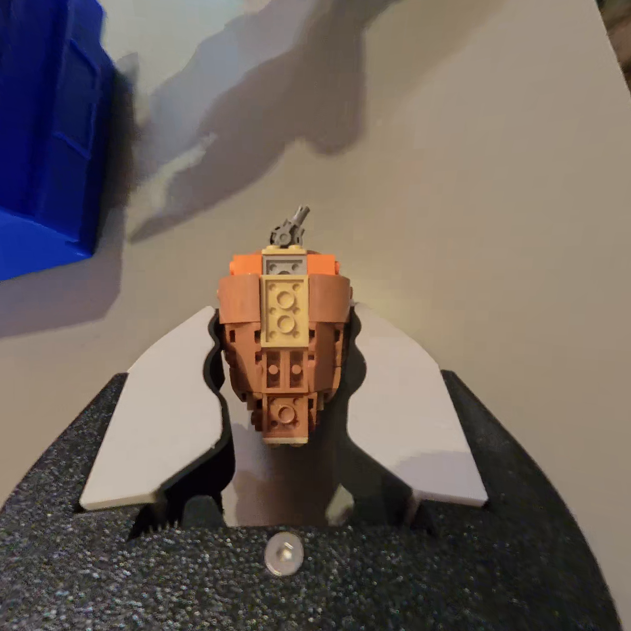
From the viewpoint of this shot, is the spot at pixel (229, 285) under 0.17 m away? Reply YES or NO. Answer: YES
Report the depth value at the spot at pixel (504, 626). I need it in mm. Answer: 43 mm.
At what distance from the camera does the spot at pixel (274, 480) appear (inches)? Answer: It's 5.8 in away.
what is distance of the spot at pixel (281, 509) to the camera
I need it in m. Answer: Looks like 0.143 m.
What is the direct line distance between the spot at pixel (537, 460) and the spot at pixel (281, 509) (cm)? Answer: About 10.6 cm.
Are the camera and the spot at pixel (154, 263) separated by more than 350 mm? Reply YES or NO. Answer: NO
